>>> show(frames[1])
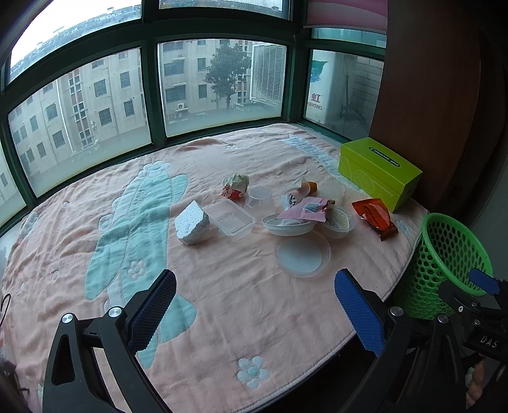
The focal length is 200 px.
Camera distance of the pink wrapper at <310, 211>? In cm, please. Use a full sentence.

Looking through the camera, the pink wrapper at <310, 211> is about 30.1 cm away.

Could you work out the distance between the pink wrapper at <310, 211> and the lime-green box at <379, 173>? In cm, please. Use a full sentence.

Measured point to point, the pink wrapper at <310, 211> and the lime-green box at <379, 173> are 23.9 cm apart.

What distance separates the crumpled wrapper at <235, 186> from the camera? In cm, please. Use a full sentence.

The camera sees the crumpled wrapper at <235, 186> at a depth of 37.1 cm.

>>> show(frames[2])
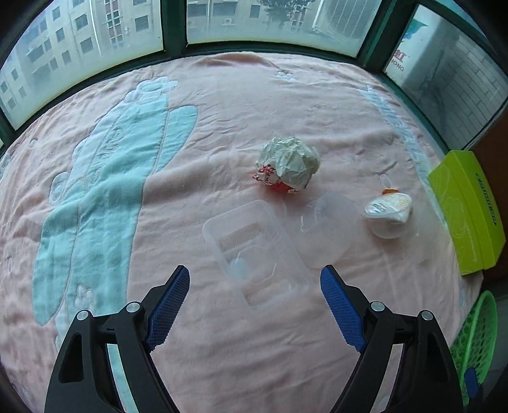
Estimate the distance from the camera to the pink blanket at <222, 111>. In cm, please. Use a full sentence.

The camera is separated from the pink blanket at <222, 111> by 24.2 cm.

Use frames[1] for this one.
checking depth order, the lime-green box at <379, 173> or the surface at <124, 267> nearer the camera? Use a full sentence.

Weighing the lime-green box at <379, 173> against the surface at <124, 267> for camera distance, the nearer is the surface at <124, 267>.

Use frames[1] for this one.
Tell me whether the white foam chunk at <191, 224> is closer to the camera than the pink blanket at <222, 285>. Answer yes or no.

No.

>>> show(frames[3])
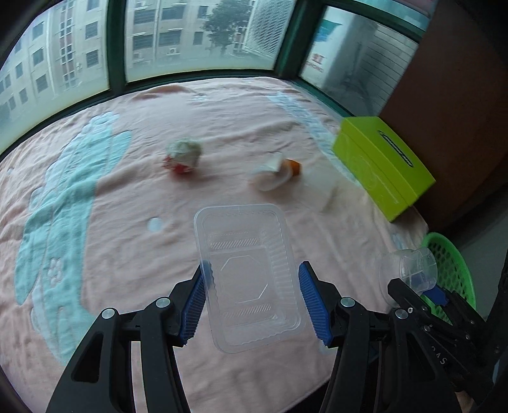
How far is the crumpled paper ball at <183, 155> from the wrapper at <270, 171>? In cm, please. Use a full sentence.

From the crumpled paper ball at <183, 155> to the wrapper at <270, 171> it is 11.1 cm.

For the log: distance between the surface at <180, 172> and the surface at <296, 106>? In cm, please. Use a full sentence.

The direct distance between the surface at <180, 172> and the surface at <296, 106> works out to 41.2 cm.

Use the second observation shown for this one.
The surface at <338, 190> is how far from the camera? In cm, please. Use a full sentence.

Seen from the camera, the surface at <338, 190> lies at a depth of 21.0 cm.

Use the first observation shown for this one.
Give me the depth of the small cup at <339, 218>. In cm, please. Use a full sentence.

Seen from the camera, the small cup at <339, 218> lies at a depth of 33.7 cm.

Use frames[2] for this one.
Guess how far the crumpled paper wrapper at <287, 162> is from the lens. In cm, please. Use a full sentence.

The crumpled paper wrapper at <287, 162> sits 15.0 cm from the camera.

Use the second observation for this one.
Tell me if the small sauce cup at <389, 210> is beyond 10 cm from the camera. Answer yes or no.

Yes.

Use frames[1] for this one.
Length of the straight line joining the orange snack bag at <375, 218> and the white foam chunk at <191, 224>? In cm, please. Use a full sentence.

The distance from the orange snack bag at <375, 218> to the white foam chunk at <191, 224> is 34.5 cm.

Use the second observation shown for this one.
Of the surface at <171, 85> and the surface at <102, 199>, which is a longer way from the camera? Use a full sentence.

Of the surface at <171, 85> and the surface at <102, 199>, the one with the larger depth is the surface at <171, 85>.

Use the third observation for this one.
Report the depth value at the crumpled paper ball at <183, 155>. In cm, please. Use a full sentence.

The depth of the crumpled paper ball at <183, 155> is 22.8 cm.

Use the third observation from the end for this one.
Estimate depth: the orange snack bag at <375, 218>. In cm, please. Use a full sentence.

From the lens, the orange snack bag at <375, 218> is about 33.6 cm away.

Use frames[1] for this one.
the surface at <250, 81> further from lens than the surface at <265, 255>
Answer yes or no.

Yes.

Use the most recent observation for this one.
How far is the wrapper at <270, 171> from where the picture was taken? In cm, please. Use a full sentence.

From the lens, the wrapper at <270, 171> is about 24.3 cm away.

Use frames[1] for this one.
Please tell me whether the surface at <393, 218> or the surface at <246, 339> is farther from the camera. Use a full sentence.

For the surface at <393, 218> versus the surface at <246, 339>, the deeper object is the surface at <393, 218>.

